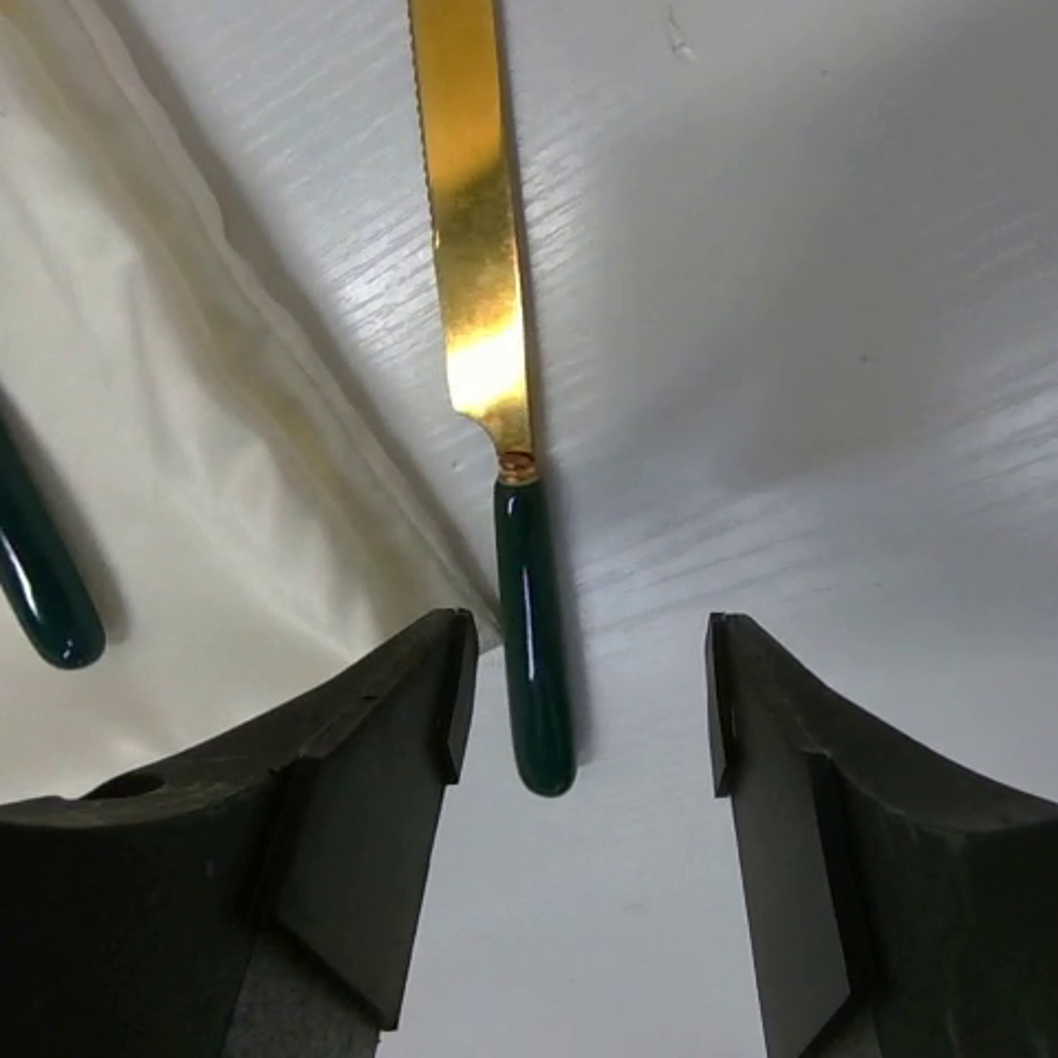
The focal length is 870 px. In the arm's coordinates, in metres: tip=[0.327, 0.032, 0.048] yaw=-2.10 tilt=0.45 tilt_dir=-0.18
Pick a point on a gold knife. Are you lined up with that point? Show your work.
Gold knife: at (472, 34)
Going straight down, the gripper lands at: (621, 543)
Offset right in the image ≈ -0.023 m
Offset up in the image ≈ 0.093 m
Image right, in the arm's axes = (cos(yaw), sin(yaw)) = (cos(-2.10), sin(-2.10)) = (-0.505, -0.863)
Image up, in the arm's axes = (-sin(yaw), cos(yaw)) = (0.863, -0.505)
Move = offset right · image right + offset up · image up = -0.023 · (-0.505, -0.863) + 0.093 · (0.863, -0.505) = (0.092, -0.027) m
Target = tip + move = (0.327, 0.032) + (0.092, -0.027) = (0.419, 0.005) m
Distance to move = √(0.092² + (-0.027)²) = 0.096 m
Lined up (within 0.02 m)? 0.096 ≥ 0.02, so no
